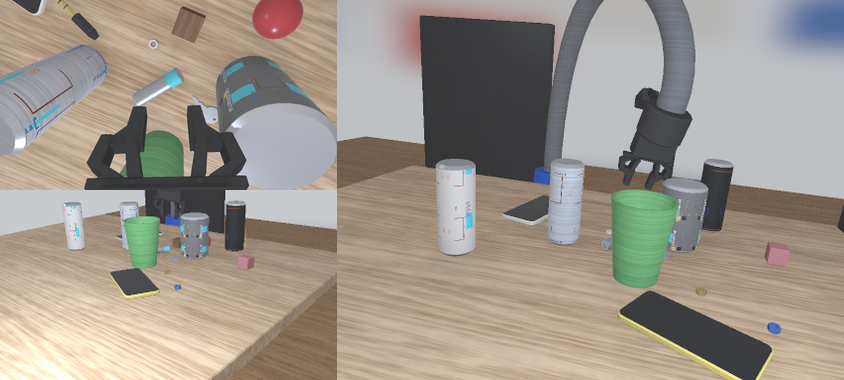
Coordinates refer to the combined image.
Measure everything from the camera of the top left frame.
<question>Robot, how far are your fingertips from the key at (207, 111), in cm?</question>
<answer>11.4 centimeters in a straight line.</answer>
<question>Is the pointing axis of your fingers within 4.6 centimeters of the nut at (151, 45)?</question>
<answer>Yes.</answer>
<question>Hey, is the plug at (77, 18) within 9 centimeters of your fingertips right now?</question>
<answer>No.</answer>
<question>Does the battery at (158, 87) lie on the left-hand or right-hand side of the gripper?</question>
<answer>I'm going with left.</answer>
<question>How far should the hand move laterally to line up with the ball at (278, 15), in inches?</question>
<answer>Around 3.5 inches right.</answer>
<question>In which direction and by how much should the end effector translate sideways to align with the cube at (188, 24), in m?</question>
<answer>About 0.020 meters right.</answer>
